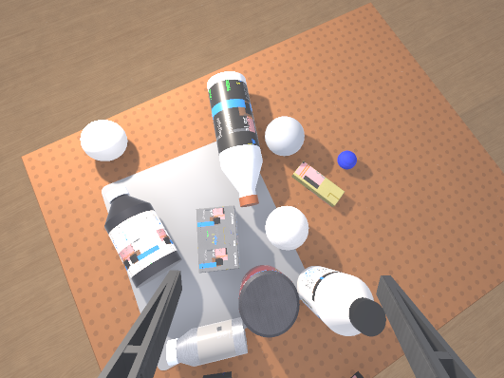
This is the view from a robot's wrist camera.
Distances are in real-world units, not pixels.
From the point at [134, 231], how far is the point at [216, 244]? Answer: 115 mm.
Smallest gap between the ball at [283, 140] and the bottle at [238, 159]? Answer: 12 mm.
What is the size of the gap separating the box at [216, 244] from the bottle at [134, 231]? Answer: 29 mm.
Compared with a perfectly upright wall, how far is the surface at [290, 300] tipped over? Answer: 89 deg.
